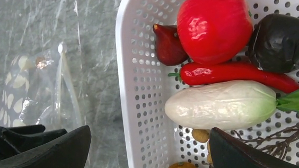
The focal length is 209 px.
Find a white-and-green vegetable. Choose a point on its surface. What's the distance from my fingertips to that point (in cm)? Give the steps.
Where the fingertips would meet: pixel (148, 131), depth ≈ 14.9 cm
White-and-green vegetable: pixel (220, 106), depth ≈ 22.9 cm
Forward = object depth - fingertip depth = 22.9 - 14.9 = 8.0 cm
Right of the fingertips ≈ 7.7 cm
Down from the fingertips ≈ -1.8 cm
Total distance = √(forward² + right² + down²) = √(8.0² + 7.7² + (-1.8)²) = 11.2 cm
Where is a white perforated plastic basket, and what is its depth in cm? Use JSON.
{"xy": [121, 59], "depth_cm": 24.7}
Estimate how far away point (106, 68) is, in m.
0.371
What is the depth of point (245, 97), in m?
0.216
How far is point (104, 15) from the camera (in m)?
0.354
